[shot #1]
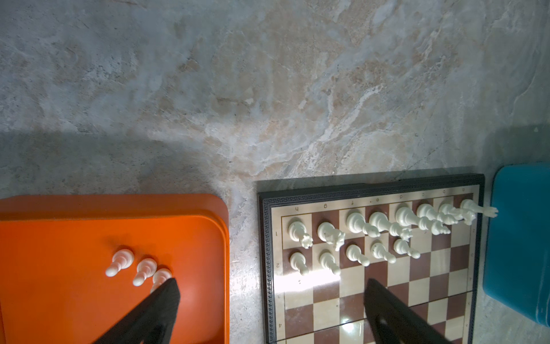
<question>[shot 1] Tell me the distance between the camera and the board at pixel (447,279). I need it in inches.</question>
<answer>about 9.7in</answer>
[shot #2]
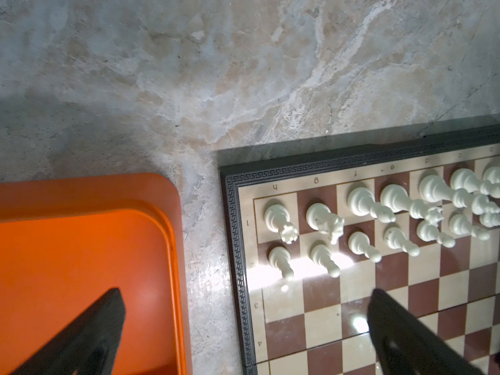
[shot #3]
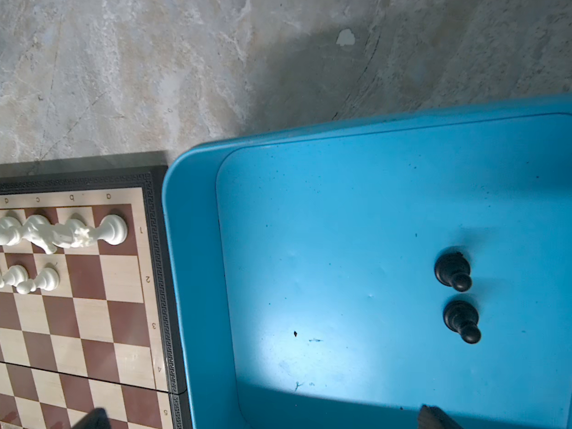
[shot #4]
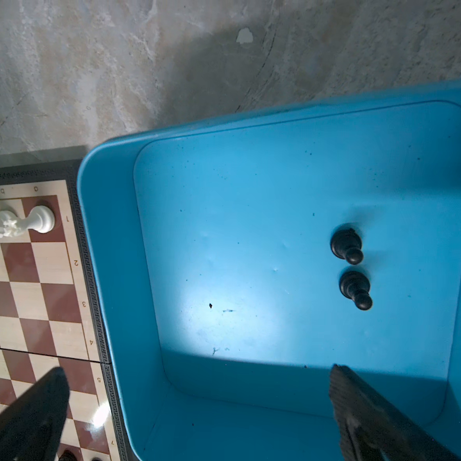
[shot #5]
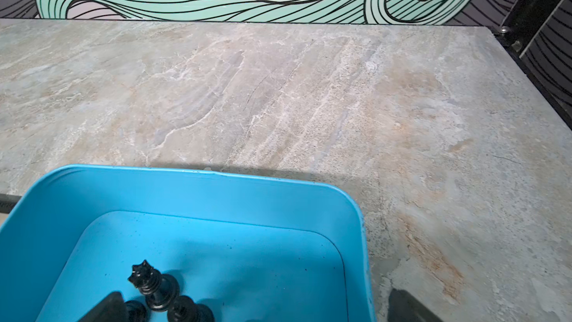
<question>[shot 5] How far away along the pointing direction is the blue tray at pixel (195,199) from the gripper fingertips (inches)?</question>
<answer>about 3.1in</answer>
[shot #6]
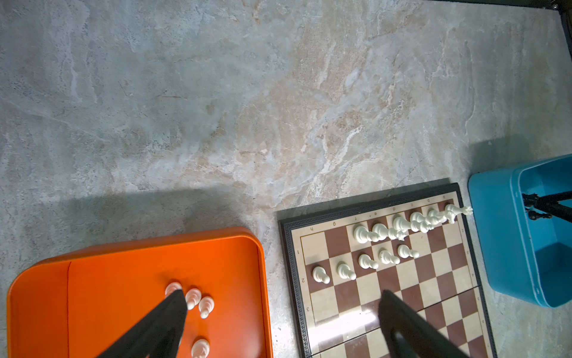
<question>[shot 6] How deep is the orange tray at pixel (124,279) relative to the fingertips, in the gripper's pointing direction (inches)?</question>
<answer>about 3.3in</answer>
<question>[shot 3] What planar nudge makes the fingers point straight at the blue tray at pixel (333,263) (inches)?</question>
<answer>right 1.7in, up 0.0in</answer>
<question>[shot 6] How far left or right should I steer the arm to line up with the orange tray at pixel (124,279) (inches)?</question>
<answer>left 6.3in</answer>
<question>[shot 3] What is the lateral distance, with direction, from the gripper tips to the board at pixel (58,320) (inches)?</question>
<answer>left 6.1in</answer>
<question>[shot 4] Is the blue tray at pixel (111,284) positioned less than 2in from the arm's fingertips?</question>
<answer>nope</answer>
